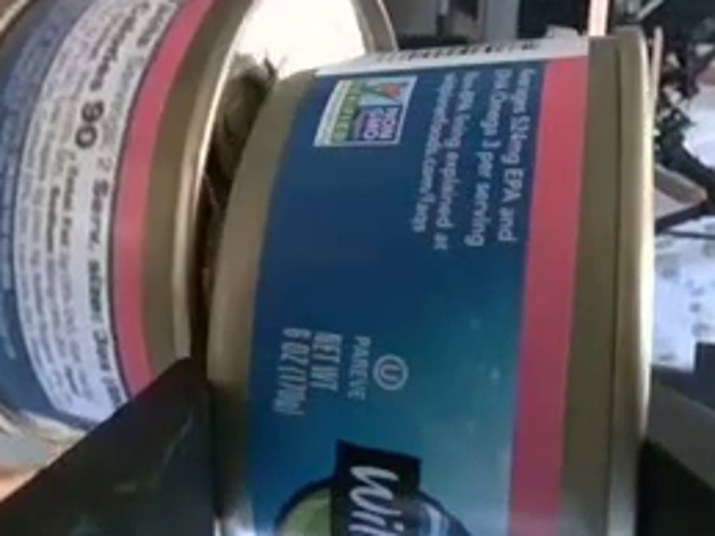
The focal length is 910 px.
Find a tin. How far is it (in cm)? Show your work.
Location: (434, 258)
Edges: (210, 334), (647, 368)
Apparent size = √((647 - 210)² + (368 - 334)²) = 438 px
Actual size ≈ 4.4 cm
Distance = focal length · actual size / apparent size = 910 · 4.4 / 438 = 9.1 cm
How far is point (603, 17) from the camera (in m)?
2.60
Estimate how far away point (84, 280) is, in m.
0.11
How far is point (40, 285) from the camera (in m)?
0.12
